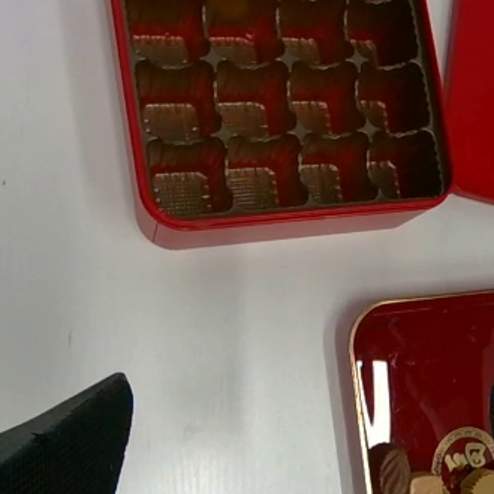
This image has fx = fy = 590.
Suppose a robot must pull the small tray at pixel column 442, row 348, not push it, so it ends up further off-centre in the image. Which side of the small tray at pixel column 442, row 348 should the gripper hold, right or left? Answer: right
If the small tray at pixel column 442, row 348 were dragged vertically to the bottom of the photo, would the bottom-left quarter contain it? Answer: no
